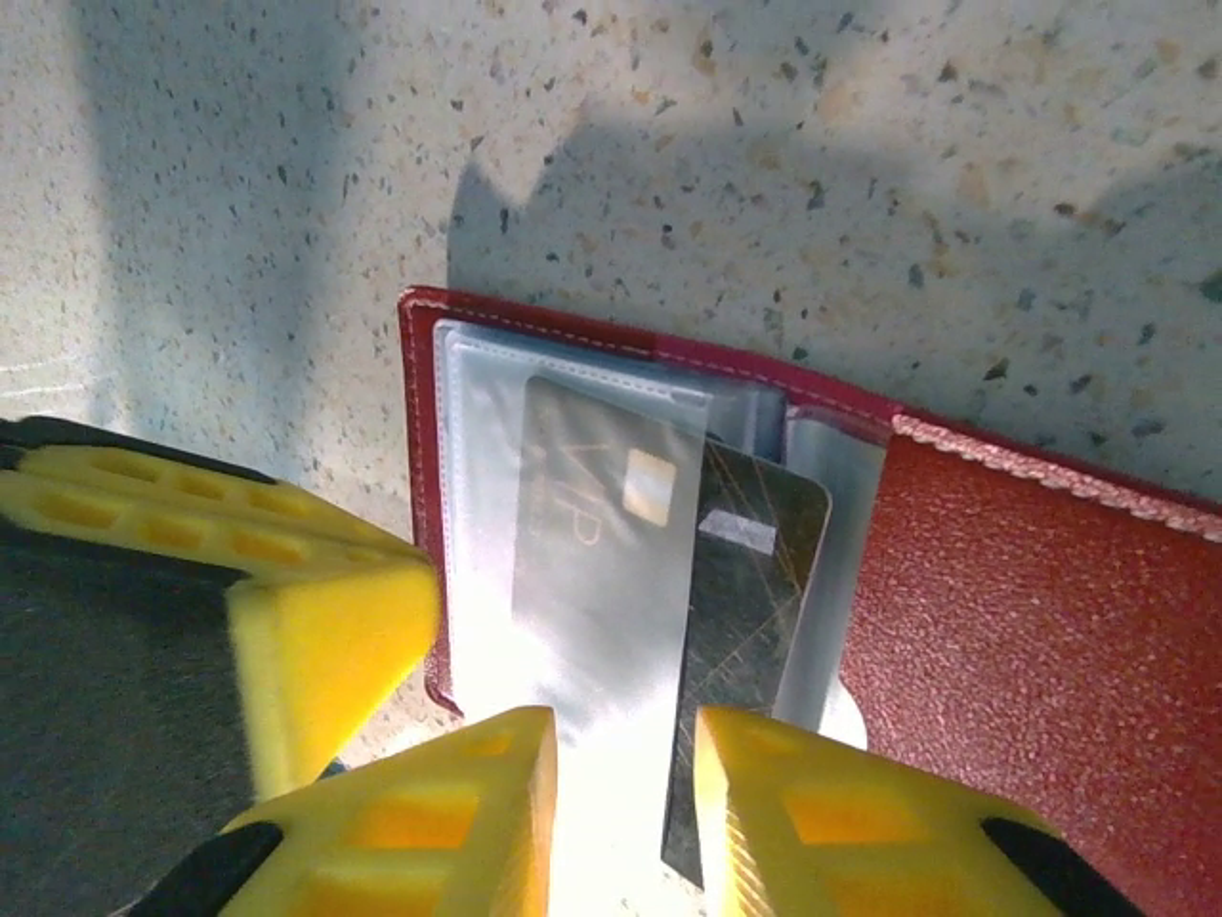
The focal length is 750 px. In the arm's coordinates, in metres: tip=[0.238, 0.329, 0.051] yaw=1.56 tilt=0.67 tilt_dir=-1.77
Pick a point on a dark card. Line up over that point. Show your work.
Dark card: at (760, 516)
Where the gripper would land: (740, 641)
Error right in the image ≈ 0.003 m
Error up in the image ≈ 0.022 m
Image right, in the arm's axes = (cos(yaw), sin(yaw)) = (cos(1.56), sin(1.56)) = (0.011, 1.000)
Image up, in the arm's axes = (-sin(yaw), cos(yaw)) = (-1.000, 0.011)
Move = error right × image right + error up × image up = 0.003 × (0.011, 1.000) + 0.022 × (-1.000, 0.011) = (-0.022, 0.003) m
Target = tip + move = (0.238, 0.329) + (-0.022, 0.003) = (0.216, 0.332) m
Length of the move = √((-0.022)² + 0.003²) = 0.022 m
Lined up before the move (within 0.02 m)? 0.022 ≥ 0.02, so no
